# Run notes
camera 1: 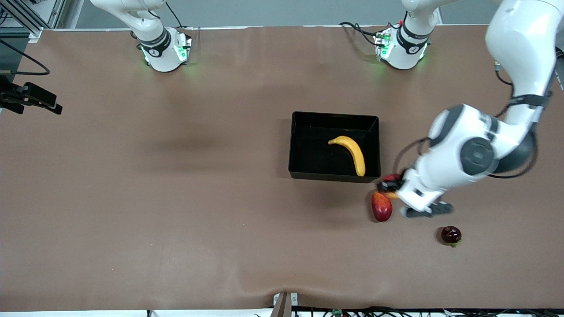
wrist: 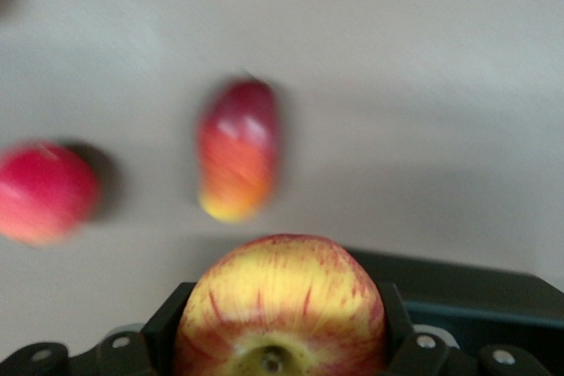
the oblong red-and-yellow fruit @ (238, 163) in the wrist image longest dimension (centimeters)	11.3
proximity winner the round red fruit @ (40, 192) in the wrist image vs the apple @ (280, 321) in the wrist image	apple
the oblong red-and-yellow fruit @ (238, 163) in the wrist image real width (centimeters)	6.5
